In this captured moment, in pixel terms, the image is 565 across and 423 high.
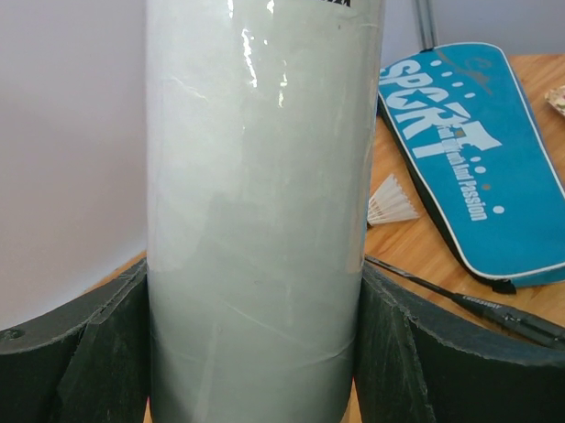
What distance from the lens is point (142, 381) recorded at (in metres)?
0.113

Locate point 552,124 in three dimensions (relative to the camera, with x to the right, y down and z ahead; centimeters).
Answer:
(36.9, -12.0, 56.3)

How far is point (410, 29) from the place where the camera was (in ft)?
3.059

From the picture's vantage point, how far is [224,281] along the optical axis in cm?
8.8

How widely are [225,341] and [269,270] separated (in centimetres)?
2.0

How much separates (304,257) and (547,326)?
312 millimetres

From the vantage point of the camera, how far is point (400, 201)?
47.9 centimetres

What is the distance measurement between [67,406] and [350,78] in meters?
0.087

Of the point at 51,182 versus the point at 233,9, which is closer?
the point at 233,9

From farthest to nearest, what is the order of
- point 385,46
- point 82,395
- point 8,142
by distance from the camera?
point 385,46 → point 8,142 → point 82,395

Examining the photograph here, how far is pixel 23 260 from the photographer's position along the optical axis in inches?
23.25

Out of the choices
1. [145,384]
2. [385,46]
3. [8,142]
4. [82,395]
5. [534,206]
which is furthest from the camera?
[385,46]

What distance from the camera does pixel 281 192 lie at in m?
0.085

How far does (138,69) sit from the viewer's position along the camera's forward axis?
0.616 meters

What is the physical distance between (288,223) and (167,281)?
0.110 ft

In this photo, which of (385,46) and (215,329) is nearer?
(215,329)

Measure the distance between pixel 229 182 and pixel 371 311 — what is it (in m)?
0.057

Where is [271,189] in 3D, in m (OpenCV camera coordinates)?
(-0.002, -0.005, 0.084)

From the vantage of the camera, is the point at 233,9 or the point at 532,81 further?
the point at 532,81

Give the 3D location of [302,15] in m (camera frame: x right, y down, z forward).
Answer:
(0.004, -0.039, 0.080)

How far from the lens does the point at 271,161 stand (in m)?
0.083

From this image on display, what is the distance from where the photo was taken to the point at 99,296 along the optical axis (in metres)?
0.098
